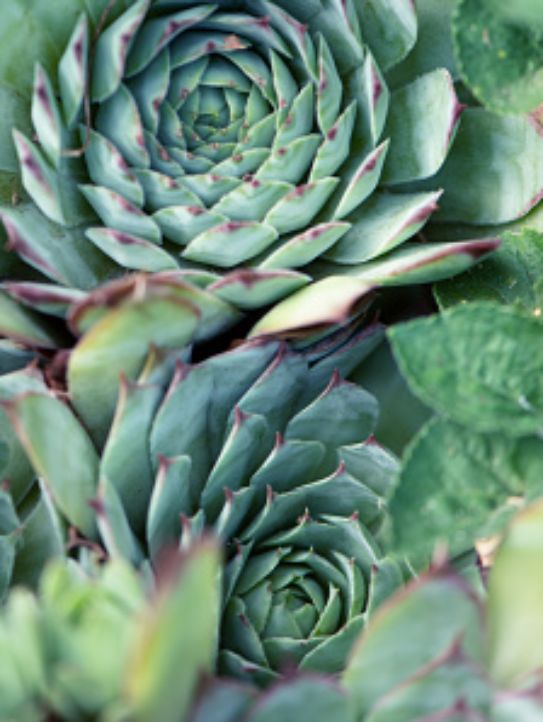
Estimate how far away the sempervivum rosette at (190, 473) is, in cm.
41.3
